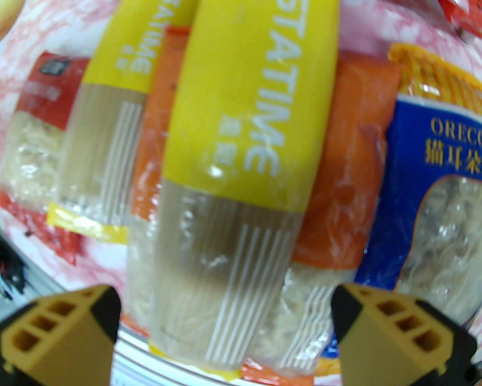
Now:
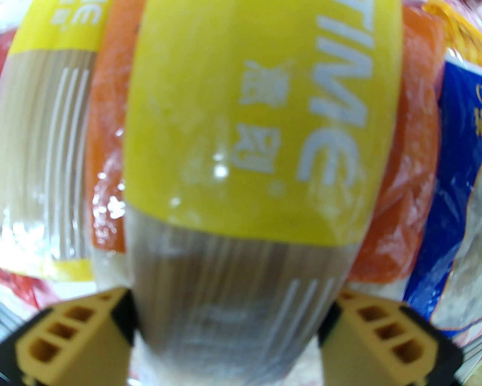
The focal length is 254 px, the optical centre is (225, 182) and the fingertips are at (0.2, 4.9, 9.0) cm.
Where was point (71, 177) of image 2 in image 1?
[124, 171]
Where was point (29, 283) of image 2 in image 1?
[74, 244]
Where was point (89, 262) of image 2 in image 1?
[126, 229]
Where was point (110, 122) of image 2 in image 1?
[152, 141]
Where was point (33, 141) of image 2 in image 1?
[100, 145]
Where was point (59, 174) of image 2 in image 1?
[116, 168]
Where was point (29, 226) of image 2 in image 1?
[89, 199]
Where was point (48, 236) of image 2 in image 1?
[102, 206]
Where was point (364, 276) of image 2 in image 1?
[305, 259]
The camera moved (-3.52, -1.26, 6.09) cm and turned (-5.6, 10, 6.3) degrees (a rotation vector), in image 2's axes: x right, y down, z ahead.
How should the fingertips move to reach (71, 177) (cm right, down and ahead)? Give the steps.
Match in image 1: (124, 171)
Lens distortion: small
With the camera's turn undone = (124, 171) rotated by (5.6, -10, -6.3) degrees = (65, 159)
Parallax in y = 159 - 177 = -18 px
Pixels from centre = 159 - 182 = -23 px
Depth = (focal length * move down - pixels from centre * move ahead) / parallax = (254 * (-1.26) - (-23) * 6.09) / (-18) = (-320.04 - (-140.07)) / (-18) = -179.97 / (-18) = 10.0 cm
Right of the camera ≈ -7.2 cm
Down from the camera ≈ -0.2 cm
Offset = (right, down, depth) - fingertips = (-7.2, -0.2, 10.0) - (0.2, 4.9, 9.0) = (-7.4, -5.1, 1.0) cm
Between the fingers? no
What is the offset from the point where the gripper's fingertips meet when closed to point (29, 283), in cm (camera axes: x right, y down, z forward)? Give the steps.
Match in image 1: (74, 244)
Lens distortion: too large to triangulate
Estimated depth ≈ 12.7 cm
Right of the camera ≈ -14.5 cm
Down from the camera ≈ 7.5 cm
Offset = (right, down, depth) - fingertips = (-14.5, 7.5, 12.7) - (0.2, 4.9, 9.0) = (-14.7, 2.6, 3.7) cm
Between the fingers? no
